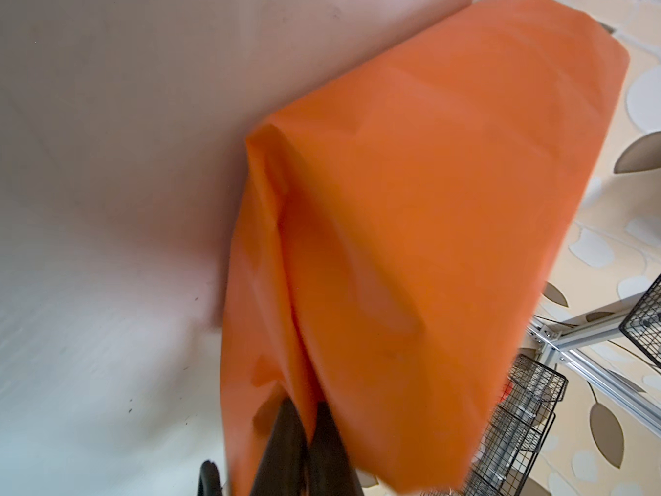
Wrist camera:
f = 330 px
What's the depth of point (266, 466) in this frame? 70 millimeters.
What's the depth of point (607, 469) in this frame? 760 millimeters.
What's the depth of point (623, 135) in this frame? 463 millimeters.
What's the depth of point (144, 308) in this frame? 107 millimeters.
